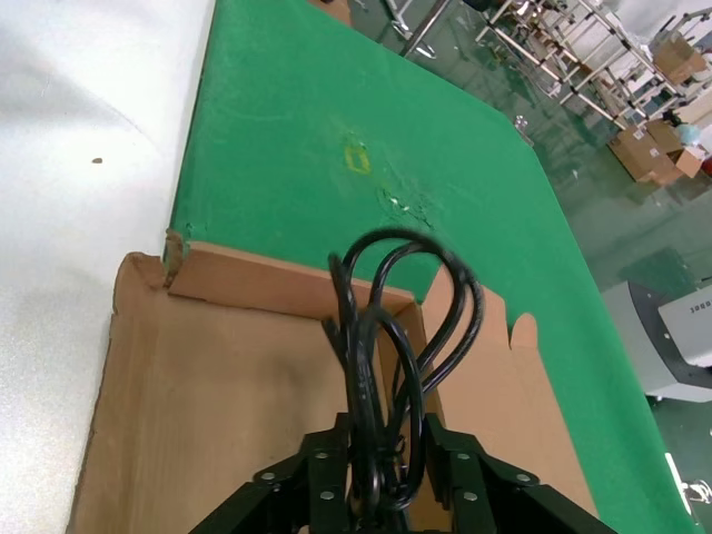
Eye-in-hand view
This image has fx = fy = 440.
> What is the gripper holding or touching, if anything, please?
The gripper is holding a looped bundle of black cable.
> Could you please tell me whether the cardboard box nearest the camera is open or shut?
It is open.
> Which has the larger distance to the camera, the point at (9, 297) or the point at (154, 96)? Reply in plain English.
The point at (154, 96) is the farther one.
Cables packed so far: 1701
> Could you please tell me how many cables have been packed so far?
1701 cables
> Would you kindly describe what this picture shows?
A black gripper holds a coiled black cable above a cardboard box on a green surface, with metal frames and more boxes on the floor in the background.
